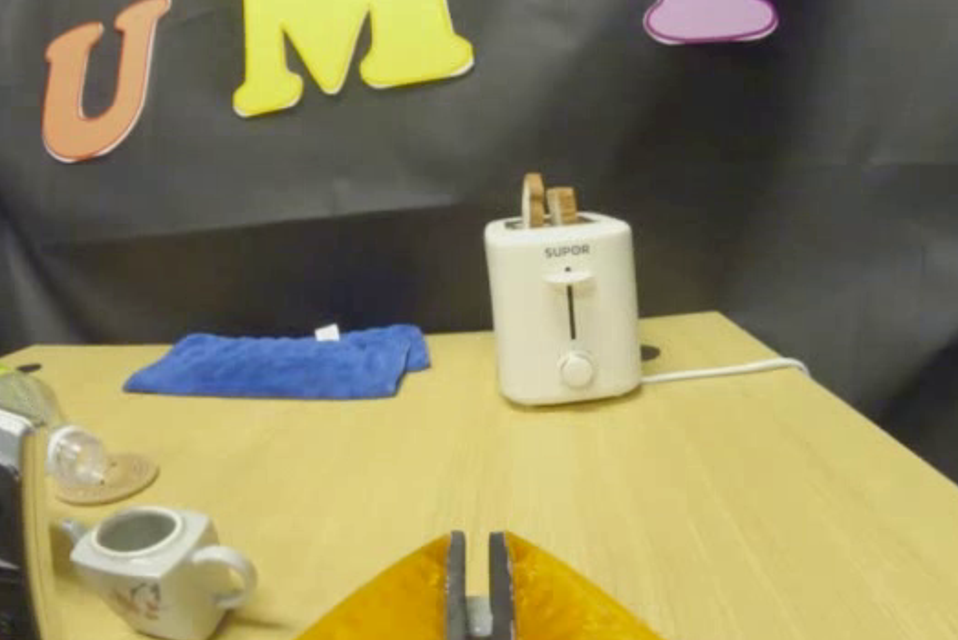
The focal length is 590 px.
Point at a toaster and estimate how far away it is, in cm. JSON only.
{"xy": [563, 308], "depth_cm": 46.7}
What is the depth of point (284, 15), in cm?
71.7
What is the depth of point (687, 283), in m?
0.699
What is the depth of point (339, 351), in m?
0.672
